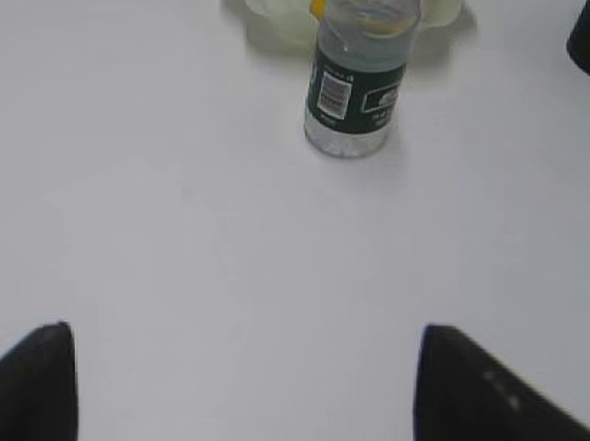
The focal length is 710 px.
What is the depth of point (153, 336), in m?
0.385
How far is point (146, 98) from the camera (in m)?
0.515
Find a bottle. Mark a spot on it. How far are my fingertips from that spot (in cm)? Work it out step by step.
Where the fingertips would meet: at (243, 395), depth ≈ 12.0 cm
Bottle: at (373, 10), depth ≈ 40.2 cm
Forward = object depth - fingertip depth = 40.2 - 12.0 = 28.2 cm
Right of the fingertips ≈ 8.0 cm
Down from the fingertips ≈ -13.5 cm
Straight-line distance = √(forward² + right² + down²) = √(28.2² + 8.0² + (-13.5)²) = 32.3 cm
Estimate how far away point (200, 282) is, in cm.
41.0
